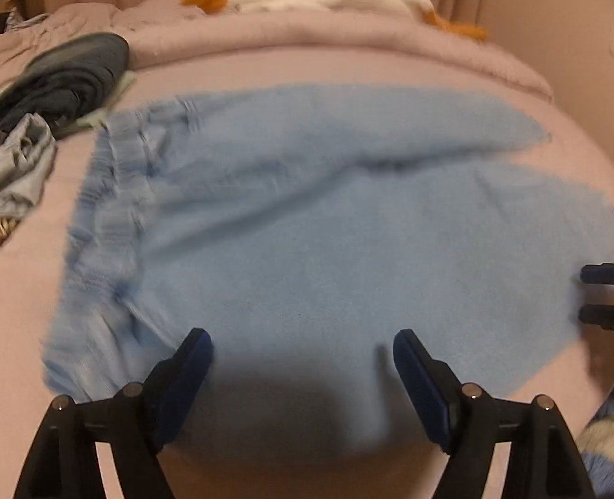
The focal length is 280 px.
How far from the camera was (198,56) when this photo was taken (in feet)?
1.267

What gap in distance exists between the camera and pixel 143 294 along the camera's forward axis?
0.422 ft

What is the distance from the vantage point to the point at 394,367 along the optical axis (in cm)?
11.5

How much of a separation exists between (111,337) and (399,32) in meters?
0.657

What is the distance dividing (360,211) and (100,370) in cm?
16.9

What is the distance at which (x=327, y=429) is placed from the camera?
100 mm

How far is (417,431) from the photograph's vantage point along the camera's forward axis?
0.099m

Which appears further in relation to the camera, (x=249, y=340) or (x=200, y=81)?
(x=200, y=81)

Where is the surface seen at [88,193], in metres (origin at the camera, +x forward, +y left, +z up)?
(0.148, 0.150, 0.040)

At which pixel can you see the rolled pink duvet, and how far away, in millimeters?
[328, 38], 422 millimeters

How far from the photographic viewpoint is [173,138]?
19.7 centimetres

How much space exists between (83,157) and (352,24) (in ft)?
1.692

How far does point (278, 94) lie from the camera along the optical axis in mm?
250

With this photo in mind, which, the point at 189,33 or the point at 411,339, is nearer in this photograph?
the point at 411,339

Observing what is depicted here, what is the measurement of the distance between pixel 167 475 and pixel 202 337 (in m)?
0.070

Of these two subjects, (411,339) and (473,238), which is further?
(473,238)

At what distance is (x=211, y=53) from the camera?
15.34 inches

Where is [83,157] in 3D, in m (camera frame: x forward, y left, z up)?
(0.211, 0.231, 0.098)
